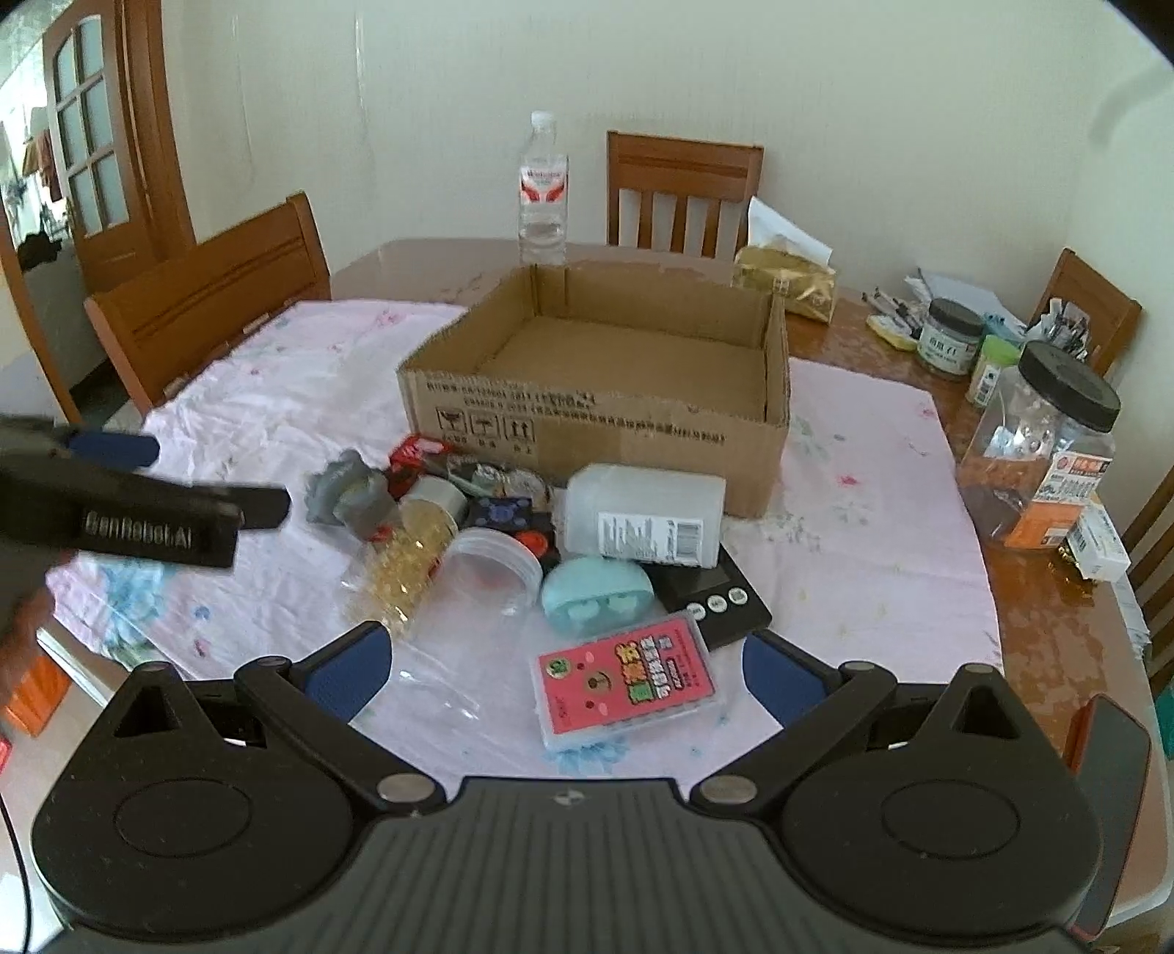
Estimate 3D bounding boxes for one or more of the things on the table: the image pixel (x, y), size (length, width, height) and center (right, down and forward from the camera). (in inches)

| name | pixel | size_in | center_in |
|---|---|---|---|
| red card box | [659, 670] | [3.3, 1.9, 0.7] | [0.7, 3.9, 9.8] |
| teal plastic object | [583, 596] | [2.2, 1.5, 0.8] | [0.2, 2.6, 11.3] |

